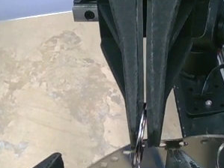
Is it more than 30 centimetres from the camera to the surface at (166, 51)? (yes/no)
No.
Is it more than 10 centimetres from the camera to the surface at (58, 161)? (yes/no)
Yes.
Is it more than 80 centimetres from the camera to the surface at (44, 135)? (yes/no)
No.
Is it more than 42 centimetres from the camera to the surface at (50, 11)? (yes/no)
Yes.
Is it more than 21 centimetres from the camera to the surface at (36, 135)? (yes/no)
Yes.
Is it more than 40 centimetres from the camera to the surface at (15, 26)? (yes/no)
Yes.
